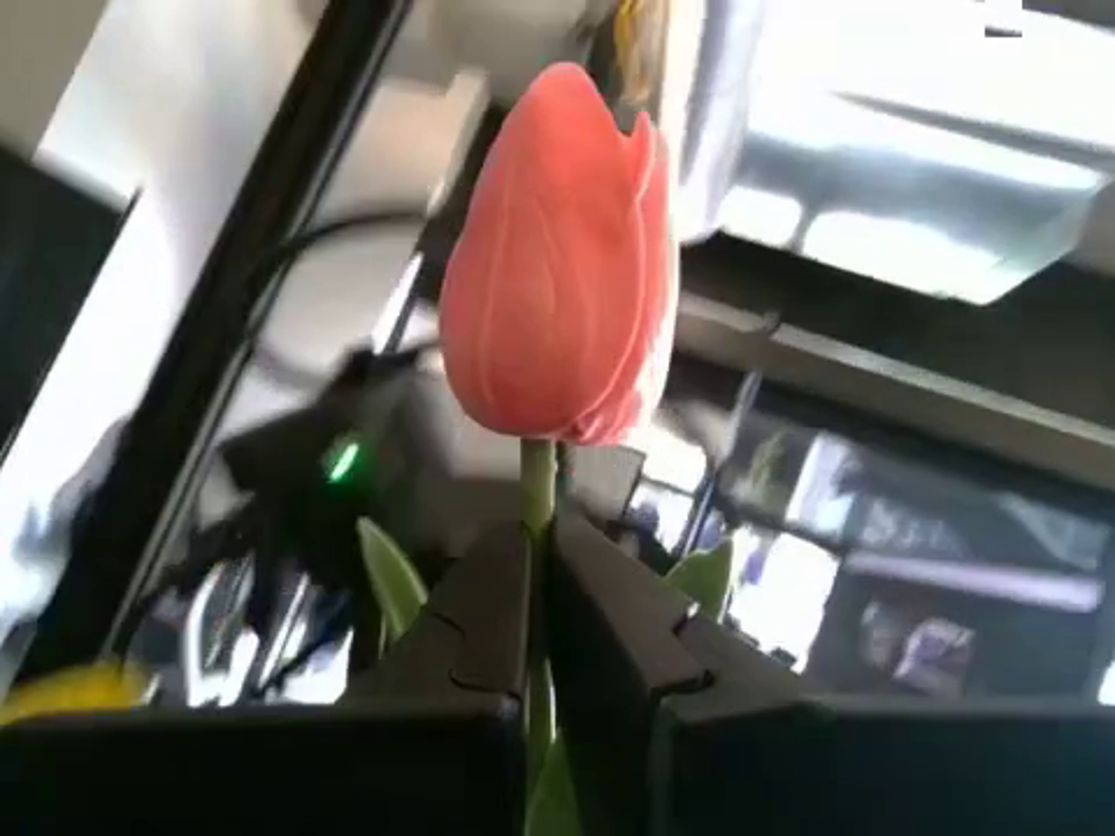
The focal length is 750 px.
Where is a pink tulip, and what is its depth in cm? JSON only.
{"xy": [560, 279], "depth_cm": 8.9}
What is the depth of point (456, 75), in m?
3.522
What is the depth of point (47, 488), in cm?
284.9
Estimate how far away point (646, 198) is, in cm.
9.1
